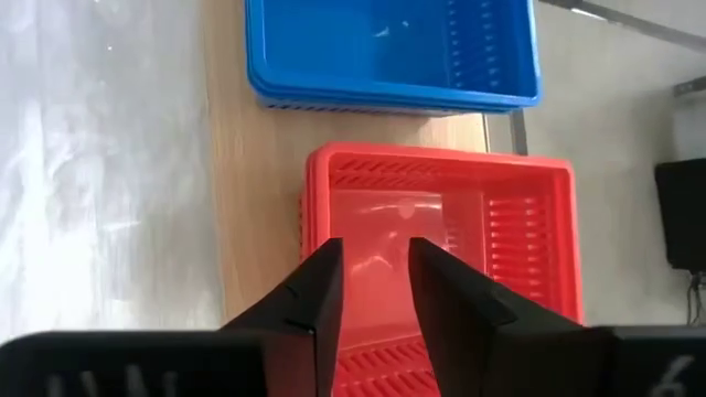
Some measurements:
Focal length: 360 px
To center on the red baskets at 441,210, the arm must translate right.
Depth-wise, along the approach, the red baskets at 441,210 lies in front of the fingers by 14.3 cm.
